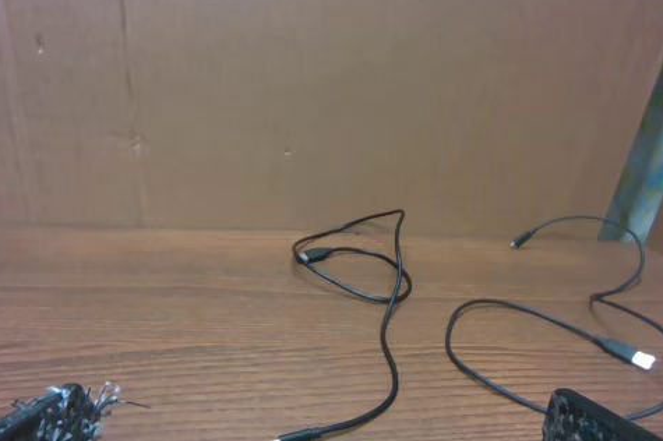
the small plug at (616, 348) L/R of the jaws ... right
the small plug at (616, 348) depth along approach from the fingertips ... 0.275 m
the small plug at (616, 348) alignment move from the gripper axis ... 0.273 m right; 0.195 m down
